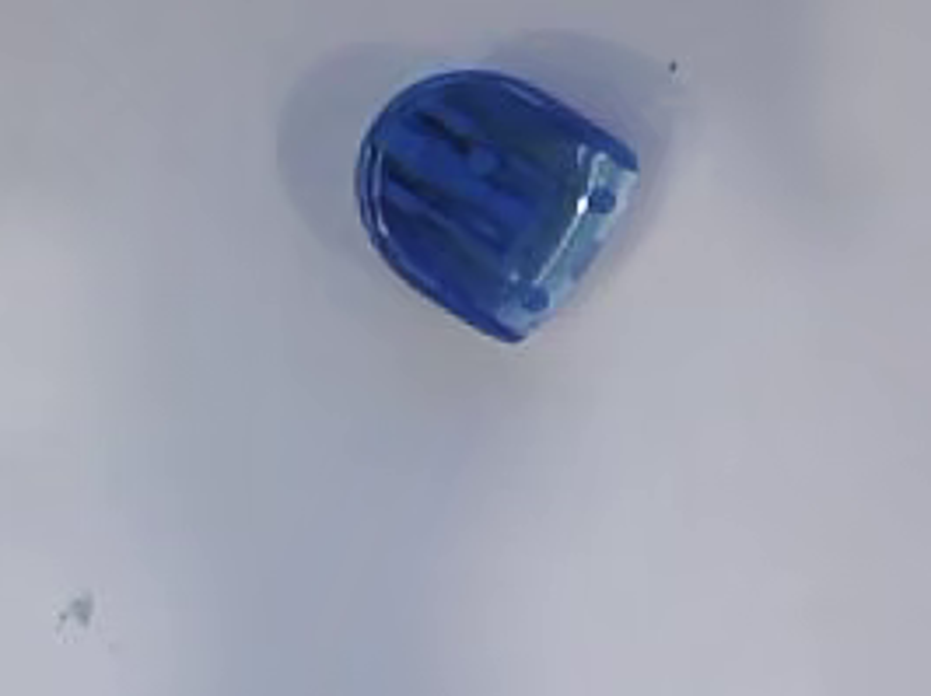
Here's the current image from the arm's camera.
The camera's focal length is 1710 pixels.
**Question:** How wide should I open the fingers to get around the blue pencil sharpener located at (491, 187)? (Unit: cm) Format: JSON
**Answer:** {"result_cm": 4.0}

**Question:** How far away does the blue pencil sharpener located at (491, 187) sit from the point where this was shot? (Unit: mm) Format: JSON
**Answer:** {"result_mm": 267}

